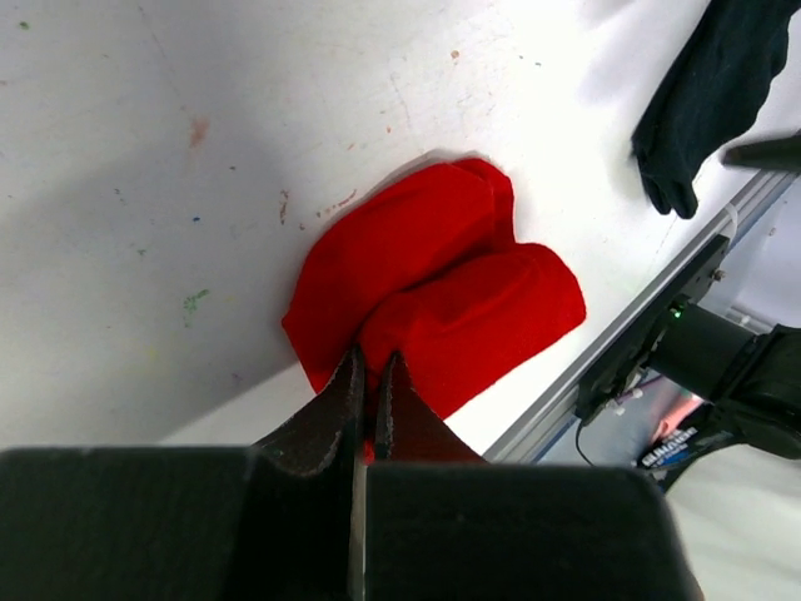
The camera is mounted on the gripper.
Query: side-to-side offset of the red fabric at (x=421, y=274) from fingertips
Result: 1.2 centimetres right
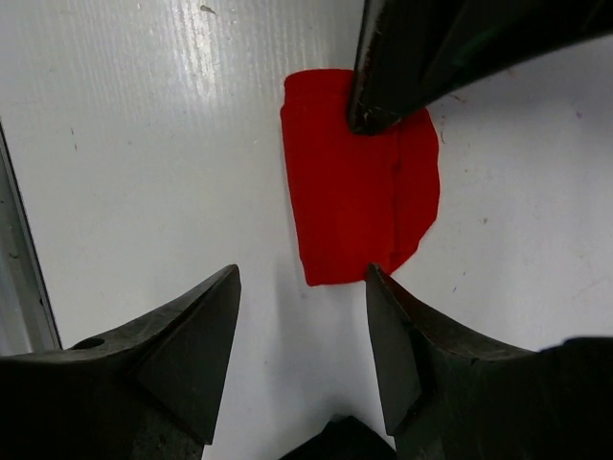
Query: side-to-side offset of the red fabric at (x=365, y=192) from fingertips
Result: 2.7 centimetres right
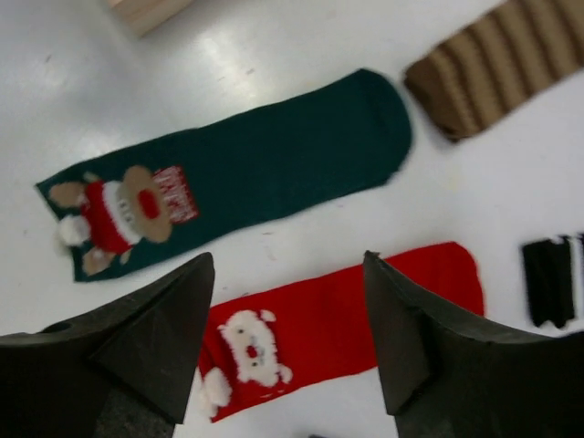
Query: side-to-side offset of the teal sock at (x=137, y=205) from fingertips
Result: 11.2 centimetres left
